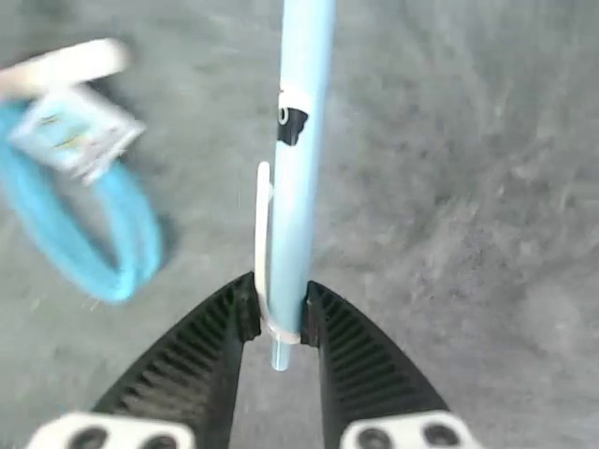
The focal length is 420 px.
viewer distance to the loop strap @ (80, 236): 173 mm
the light blue pen @ (299, 141) depth: 108 mm
farther from lens, the point at (305, 404) or the point at (265, 118): the point at (305, 404)
dist the loop strap @ (80, 236) to the light blue pen @ (299, 141): 114 mm
